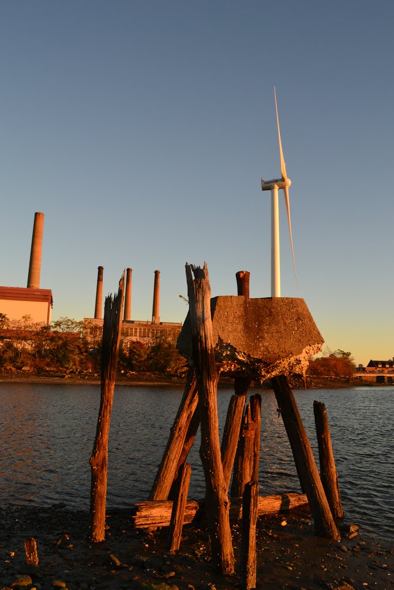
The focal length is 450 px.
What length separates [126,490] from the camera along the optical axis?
1614cm

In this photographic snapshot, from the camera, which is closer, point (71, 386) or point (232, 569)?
point (232, 569)

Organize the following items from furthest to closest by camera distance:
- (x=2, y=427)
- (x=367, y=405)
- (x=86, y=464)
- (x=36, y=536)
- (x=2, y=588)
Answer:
(x=367, y=405), (x=2, y=427), (x=86, y=464), (x=36, y=536), (x=2, y=588)

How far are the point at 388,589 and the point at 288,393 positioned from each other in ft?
14.7

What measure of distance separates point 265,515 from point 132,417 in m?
26.1

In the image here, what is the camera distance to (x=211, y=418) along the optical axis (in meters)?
9.20

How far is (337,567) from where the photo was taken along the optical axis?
9.97 meters

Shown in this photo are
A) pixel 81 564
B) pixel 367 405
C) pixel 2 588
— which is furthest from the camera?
pixel 367 405

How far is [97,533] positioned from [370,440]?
25131mm

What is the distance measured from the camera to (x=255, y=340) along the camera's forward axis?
1080 centimetres

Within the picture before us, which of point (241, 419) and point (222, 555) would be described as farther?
point (241, 419)

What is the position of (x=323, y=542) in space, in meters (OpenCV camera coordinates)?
(3.13, 6.12, 11.23)

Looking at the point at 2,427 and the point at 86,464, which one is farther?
the point at 2,427

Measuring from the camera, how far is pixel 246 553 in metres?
8.36

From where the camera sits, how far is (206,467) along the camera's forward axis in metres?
9.24

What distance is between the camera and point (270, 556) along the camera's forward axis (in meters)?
10.3

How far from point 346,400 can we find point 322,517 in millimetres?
61376

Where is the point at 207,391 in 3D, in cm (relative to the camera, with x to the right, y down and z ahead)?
(21, 196, 922)

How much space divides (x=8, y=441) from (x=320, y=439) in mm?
18826

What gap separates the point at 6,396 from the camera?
47656 mm

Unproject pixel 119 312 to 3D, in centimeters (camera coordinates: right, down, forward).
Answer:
(-167, 38, 984)

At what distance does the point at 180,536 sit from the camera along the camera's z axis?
1022 cm

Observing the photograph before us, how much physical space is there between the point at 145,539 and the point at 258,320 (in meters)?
5.90
